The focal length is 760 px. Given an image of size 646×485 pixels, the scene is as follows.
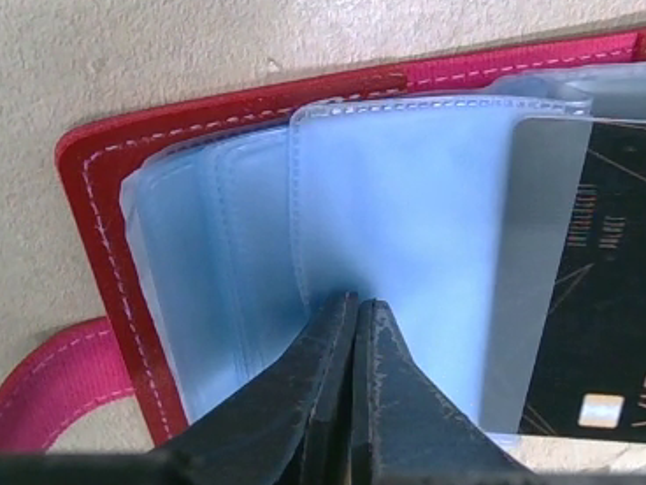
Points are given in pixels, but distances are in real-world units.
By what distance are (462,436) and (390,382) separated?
0.73 inches

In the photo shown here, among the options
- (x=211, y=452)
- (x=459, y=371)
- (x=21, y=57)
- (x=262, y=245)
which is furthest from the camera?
(x=459, y=371)

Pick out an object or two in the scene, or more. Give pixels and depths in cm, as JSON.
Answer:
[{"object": "sleeve", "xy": [397, 199], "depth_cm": 13.4}, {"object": "card holder", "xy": [102, 199], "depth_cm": 12.8}]

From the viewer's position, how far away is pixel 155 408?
0.161 m

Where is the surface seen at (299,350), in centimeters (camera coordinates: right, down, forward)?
(-0.3, 1.6, 11.3)

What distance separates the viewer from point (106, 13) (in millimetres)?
112

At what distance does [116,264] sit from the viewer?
0.450 feet

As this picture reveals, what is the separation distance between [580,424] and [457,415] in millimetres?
92

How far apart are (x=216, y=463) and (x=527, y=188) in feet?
0.266

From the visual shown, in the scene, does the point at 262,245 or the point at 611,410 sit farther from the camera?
the point at 611,410

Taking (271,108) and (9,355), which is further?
(9,355)

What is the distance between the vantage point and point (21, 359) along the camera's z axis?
5.59 inches

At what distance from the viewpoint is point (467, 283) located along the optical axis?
5.74 inches

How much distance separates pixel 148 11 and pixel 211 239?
39mm

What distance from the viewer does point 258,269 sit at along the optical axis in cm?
13.7

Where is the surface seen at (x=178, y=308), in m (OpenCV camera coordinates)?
(-0.025, 0.011, 0.135)

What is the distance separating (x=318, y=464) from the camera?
83 millimetres

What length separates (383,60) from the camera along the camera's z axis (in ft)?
0.414
